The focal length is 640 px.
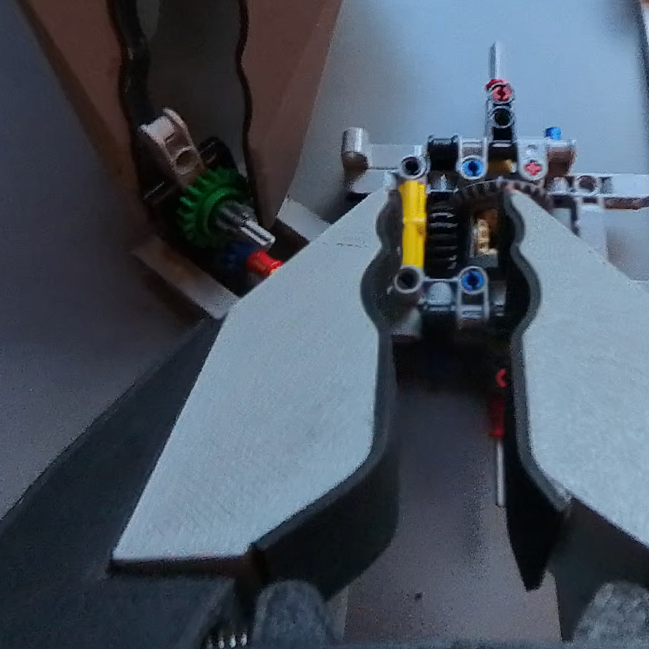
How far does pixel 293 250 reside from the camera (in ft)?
0.611

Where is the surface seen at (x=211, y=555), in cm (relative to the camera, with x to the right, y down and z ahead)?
(-1.0, 2.2, 7.0)

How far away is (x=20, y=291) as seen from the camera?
20.0cm

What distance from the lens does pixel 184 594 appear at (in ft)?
0.221

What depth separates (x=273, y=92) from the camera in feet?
0.508

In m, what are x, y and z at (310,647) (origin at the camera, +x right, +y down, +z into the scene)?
(0.000, 0.027, 0.061)

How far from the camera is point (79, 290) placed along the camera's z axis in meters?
0.197

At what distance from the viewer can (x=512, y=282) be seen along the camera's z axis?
0.105m

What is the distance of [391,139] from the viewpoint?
0.198 metres

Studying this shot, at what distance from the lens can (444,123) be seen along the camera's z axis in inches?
7.77

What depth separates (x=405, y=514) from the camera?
0.531 ft
